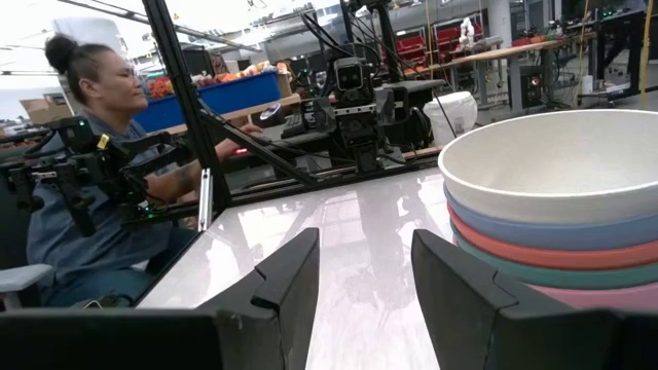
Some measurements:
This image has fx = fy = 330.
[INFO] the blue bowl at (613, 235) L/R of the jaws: right
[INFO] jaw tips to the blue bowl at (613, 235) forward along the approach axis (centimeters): 6
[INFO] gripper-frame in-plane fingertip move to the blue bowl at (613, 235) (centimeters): right: 14, down: 3
